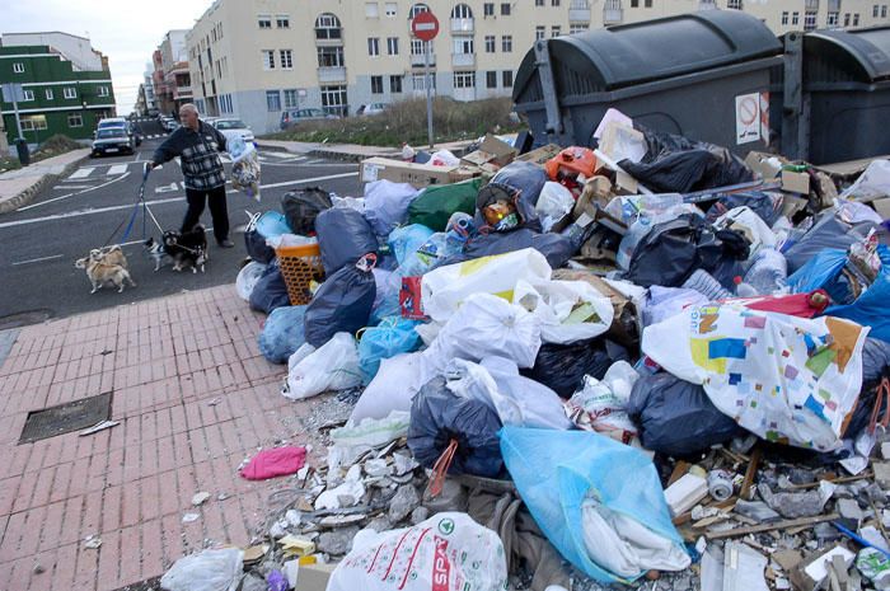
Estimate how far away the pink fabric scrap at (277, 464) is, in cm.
311.1
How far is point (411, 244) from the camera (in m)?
4.60
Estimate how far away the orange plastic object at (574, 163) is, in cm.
477.0
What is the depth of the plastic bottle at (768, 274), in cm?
362.3
